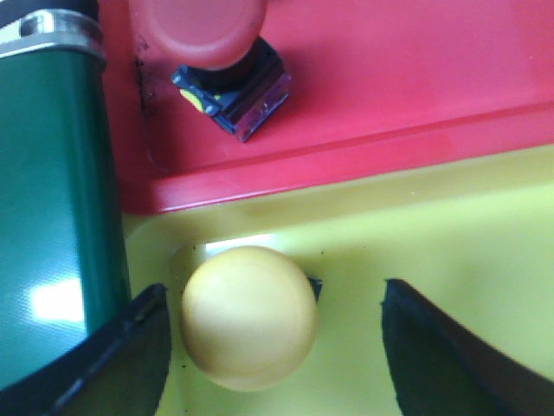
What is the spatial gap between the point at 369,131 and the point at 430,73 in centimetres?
4.1

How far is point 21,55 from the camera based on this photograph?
0.473 ft

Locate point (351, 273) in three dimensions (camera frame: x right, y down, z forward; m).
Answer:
(0.035, 0.034, 0.193)

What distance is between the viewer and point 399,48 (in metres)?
0.21

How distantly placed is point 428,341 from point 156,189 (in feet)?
0.39

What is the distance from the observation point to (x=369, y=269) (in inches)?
7.58

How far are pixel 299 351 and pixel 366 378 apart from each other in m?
0.09

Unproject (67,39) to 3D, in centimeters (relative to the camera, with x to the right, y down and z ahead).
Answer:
(-7.0, -5.4, 14.6)

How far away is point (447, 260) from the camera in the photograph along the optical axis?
0.19 metres

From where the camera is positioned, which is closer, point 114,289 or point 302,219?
point 114,289

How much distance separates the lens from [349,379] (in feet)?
0.61

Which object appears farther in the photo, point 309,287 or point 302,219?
point 302,219

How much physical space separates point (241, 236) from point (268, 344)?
87 mm

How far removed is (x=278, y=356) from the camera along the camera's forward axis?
0.12m

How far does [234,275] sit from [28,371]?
6.9 centimetres

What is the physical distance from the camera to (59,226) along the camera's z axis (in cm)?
13.4

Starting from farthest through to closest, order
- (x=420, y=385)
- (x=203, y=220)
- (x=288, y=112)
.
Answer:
(x=288, y=112), (x=203, y=220), (x=420, y=385)

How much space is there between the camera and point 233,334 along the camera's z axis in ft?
0.38

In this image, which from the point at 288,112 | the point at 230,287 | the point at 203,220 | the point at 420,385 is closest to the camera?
the point at 420,385

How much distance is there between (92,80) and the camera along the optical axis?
0.15 meters

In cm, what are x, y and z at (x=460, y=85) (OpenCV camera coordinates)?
(8.7, -5.3, 20.2)

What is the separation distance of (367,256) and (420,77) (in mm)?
89

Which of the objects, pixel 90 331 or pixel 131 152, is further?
pixel 131 152
